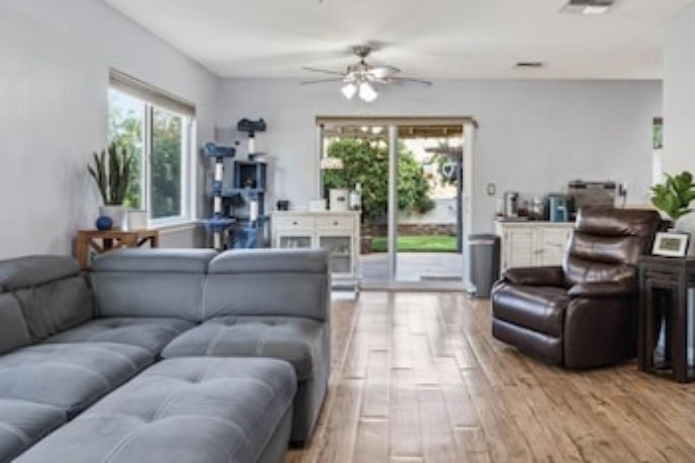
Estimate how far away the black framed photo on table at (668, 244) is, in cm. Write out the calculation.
Edge pixels: (652, 245), (689, 245)
Actual span ≈ 24.4 cm
Span in the image = 689 - 652 = 37 px
Focal length ≈ 580 px
Distance from the camera = focal length * actual span / span in the image = 580 * 24.4 / 37 = 382.5 cm
